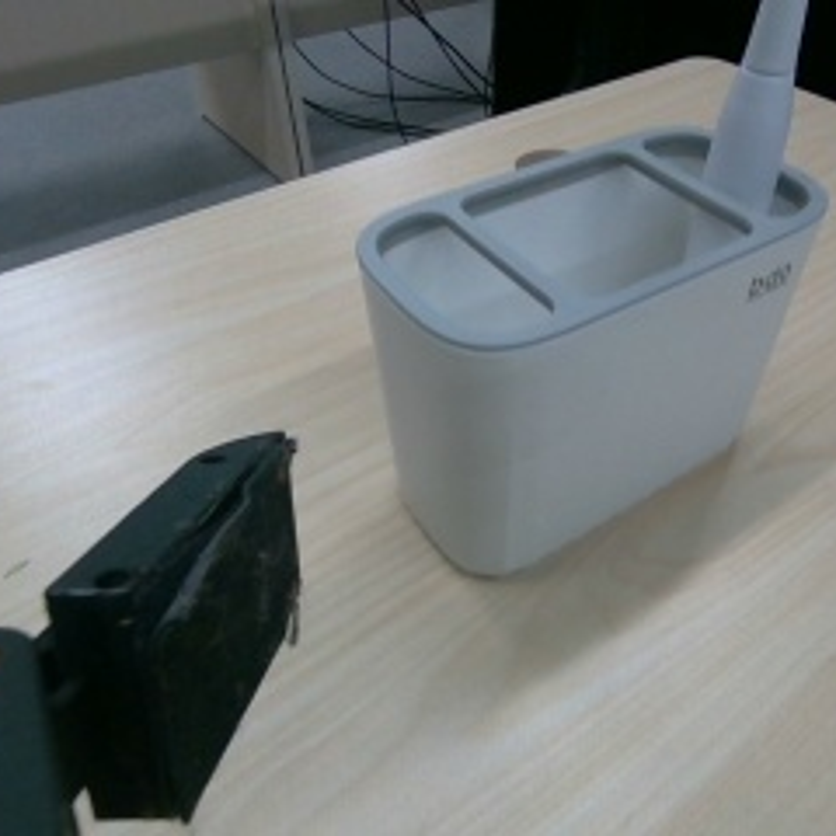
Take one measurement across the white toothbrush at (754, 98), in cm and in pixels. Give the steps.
Physical size ≈ 1.9 cm
Edges: (729, 91), (789, 108)
Size in pixels = √((789 - 729)² + (108 - 91)²) = 62 px
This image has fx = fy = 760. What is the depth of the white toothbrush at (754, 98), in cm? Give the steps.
Distance from the camera = focal length · physical size / size in pixels = 760 · 1.9 / 62 = 23.3 cm
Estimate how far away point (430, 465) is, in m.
0.25
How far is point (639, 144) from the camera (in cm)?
27.2
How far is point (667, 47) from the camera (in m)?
1.20
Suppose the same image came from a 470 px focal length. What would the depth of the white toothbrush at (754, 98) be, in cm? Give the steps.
Distance from the camera = focal length · physical size / size in pixels = 470 · 1.9 / 62 = 14.4 cm
